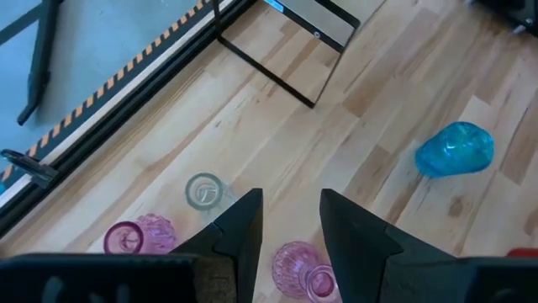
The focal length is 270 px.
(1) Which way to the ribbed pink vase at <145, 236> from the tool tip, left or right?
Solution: left
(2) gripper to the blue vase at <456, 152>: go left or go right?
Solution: right
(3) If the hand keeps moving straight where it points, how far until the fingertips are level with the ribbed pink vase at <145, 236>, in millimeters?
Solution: approx. 125 millimeters
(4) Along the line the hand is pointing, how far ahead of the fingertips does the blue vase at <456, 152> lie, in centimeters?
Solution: approx. 23.6 centimeters
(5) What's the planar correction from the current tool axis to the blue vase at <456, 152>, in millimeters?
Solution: right by 232 millimeters and down by 64 millimeters
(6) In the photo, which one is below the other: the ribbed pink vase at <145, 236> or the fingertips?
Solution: the ribbed pink vase at <145, 236>
